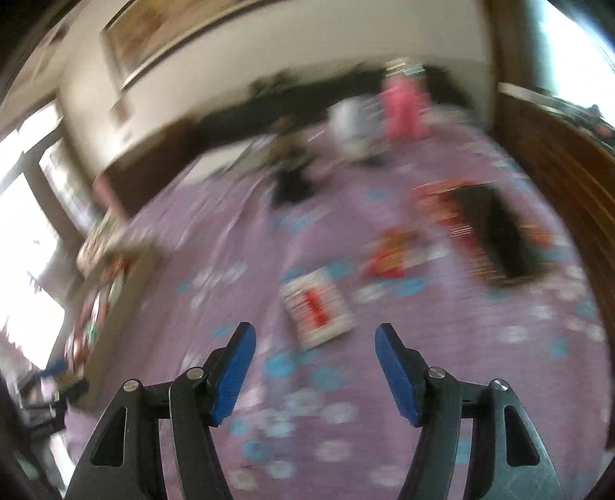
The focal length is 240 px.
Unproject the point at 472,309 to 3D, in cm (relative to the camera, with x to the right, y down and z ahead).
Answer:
(13.9, 3.9, 17.2)

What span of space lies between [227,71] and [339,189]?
5.774ft

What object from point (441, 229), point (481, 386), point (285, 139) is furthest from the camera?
point (285, 139)

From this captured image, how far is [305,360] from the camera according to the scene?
0.597ft

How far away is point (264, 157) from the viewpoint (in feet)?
1.644

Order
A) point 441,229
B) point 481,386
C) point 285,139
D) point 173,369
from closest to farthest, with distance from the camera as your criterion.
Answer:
point 481,386 → point 173,369 → point 441,229 → point 285,139

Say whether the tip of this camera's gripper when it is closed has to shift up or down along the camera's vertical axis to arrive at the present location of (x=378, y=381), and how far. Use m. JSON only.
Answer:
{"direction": "down", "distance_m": 0.050}

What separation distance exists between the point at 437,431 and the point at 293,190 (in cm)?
32.6

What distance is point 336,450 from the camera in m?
0.127

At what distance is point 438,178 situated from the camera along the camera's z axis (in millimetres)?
299

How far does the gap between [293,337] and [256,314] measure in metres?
0.049

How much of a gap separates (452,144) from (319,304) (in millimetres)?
411

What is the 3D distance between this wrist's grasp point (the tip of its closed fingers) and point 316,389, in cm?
6.8

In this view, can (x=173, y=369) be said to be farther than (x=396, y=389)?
Yes

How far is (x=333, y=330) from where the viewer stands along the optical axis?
0.641ft

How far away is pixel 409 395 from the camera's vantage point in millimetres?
66

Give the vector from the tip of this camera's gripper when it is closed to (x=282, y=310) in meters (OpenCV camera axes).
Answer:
(-0.031, 0.007, 0.092)

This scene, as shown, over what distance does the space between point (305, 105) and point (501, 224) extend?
141.3cm

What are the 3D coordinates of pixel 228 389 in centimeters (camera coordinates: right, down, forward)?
(-3.1, 4.6, 7.4)

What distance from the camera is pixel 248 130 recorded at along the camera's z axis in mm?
1374

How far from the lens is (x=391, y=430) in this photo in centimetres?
12.8

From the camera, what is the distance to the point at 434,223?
0.244m

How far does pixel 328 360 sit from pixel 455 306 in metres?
0.118

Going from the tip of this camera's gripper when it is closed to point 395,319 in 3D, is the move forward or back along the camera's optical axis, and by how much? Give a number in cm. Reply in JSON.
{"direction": "forward", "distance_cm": 5.8}

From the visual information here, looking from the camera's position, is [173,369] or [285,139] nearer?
[173,369]

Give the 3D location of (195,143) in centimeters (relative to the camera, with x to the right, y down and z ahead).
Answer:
(-92.8, -95.6, 151.9)

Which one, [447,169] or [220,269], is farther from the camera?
[447,169]
